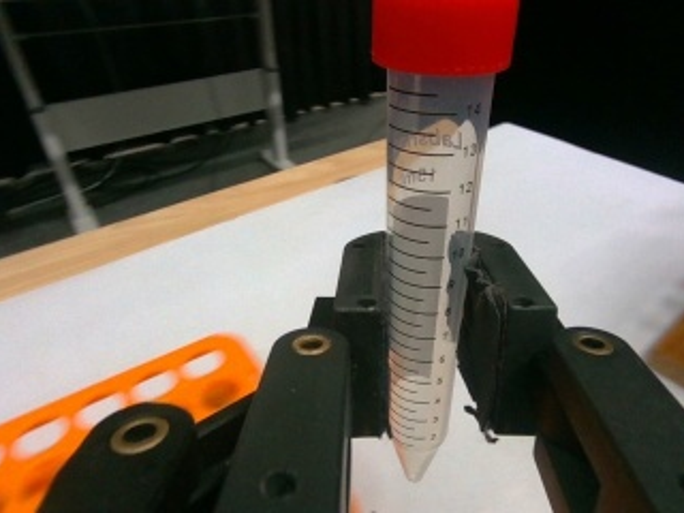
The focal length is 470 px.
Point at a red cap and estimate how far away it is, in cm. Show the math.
Position in the image: (439, 37)
Endpoints: (372, 37), (514, 37)
Span in the image = 514 - 372 = 142 px
Actual span ≈ 1.9 cm
Distance from the camera = focal length × actual span / span in the image = 470 × 1.9 / 142 = 6.3 cm
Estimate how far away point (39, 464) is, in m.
0.179
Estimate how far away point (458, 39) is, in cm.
5.9
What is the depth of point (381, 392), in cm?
8.1
